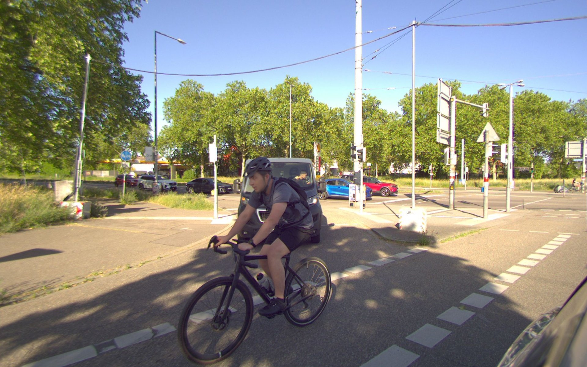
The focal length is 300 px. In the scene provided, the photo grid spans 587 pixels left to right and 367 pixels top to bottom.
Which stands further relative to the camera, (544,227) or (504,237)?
(544,227)

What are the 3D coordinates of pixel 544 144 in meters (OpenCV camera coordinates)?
(52.10, -7.03, 62.15)

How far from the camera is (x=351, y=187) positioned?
17.0 meters

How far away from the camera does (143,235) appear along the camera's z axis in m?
8.31

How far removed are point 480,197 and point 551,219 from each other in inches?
423

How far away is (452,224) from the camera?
10033mm

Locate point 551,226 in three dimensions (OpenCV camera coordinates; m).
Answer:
(8.48, 1.44, 9.83)

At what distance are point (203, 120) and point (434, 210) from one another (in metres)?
43.9

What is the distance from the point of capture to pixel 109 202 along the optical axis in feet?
60.0

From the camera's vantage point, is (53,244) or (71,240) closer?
(53,244)

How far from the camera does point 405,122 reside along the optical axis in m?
63.7

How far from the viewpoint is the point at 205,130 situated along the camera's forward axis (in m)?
50.1

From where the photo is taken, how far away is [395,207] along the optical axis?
633 inches

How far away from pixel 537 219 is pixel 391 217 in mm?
5300

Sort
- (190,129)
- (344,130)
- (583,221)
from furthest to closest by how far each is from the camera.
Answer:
(190,129)
(344,130)
(583,221)

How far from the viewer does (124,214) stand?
42.1ft

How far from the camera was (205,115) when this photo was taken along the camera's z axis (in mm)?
51488

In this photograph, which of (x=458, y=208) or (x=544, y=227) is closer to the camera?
(x=544, y=227)

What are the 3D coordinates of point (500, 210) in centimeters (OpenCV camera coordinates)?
(1001, 138, 1438)

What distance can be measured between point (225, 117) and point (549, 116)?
6370 centimetres

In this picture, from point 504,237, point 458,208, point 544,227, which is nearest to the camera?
point 504,237

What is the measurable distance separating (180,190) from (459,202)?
2465cm

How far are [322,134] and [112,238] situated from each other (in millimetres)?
40047
